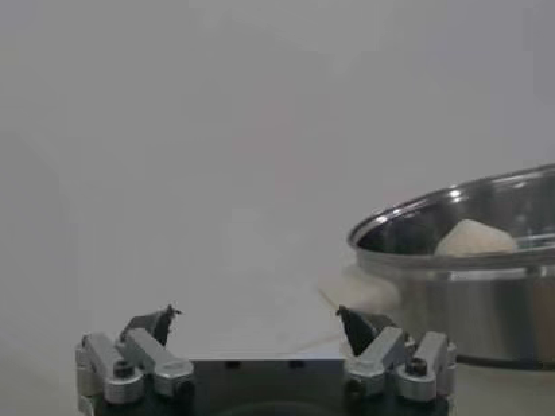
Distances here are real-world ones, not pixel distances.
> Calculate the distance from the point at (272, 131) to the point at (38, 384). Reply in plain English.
It's about 22.0 inches.
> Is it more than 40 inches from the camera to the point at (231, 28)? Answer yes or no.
no
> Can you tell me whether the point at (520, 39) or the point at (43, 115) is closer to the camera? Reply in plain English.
It's the point at (43, 115).
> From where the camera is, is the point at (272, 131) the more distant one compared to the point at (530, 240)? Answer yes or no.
yes
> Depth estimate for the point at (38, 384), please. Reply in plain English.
The camera is 26.7 inches from the point at (38, 384).
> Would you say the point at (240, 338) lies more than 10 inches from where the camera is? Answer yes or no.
yes
